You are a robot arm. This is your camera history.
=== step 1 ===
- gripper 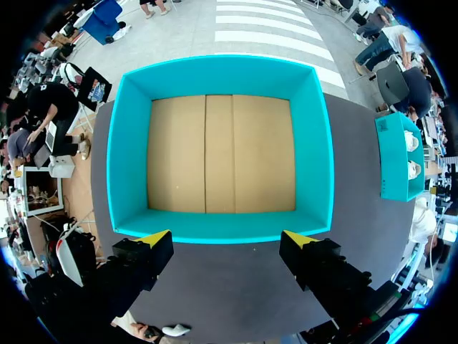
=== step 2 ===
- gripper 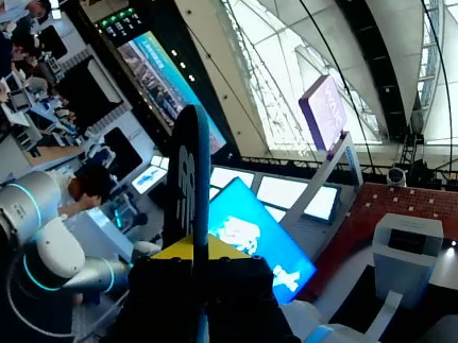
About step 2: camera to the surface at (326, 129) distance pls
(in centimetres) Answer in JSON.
{"value_cm": 211.5}
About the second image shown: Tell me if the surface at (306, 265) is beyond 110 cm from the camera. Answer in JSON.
{"value": true}
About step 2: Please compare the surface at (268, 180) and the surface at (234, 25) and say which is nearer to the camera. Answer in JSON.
{"value": "surface at (268, 180)"}
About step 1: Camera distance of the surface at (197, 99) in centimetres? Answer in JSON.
{"value_cm": 32.9}
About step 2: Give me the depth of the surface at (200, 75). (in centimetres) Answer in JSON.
{"value_cm": 565.5}
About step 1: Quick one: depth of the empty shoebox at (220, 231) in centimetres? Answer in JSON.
{"value_cm": 22.8}
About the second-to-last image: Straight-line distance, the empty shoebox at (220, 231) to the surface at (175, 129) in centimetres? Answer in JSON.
{"value_cm": 24.8}
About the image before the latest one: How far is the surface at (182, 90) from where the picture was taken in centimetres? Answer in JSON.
{"value_cm": 30.3}
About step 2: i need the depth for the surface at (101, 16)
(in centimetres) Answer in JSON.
{"value_cm": 462.8}
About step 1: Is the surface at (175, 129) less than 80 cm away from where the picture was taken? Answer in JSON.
{"value": true}
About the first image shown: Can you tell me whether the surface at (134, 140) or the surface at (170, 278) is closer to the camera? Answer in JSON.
{"value": "surface at (134, 140)"}
